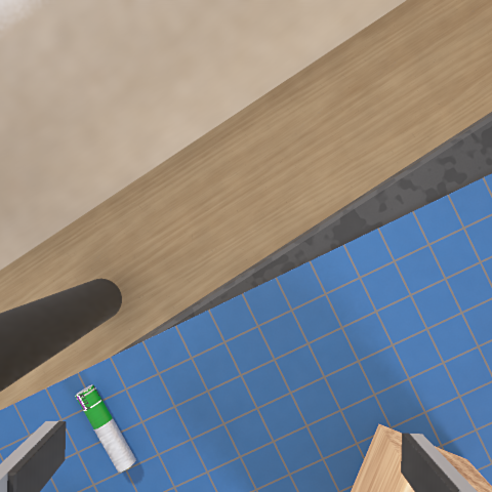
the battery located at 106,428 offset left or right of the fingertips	left 6.4 centimeters
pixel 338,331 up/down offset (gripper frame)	up 1.0 centimeters
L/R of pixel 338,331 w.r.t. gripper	right
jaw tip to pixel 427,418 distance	16.5 centimeters
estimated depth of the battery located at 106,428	27.5 centimeters
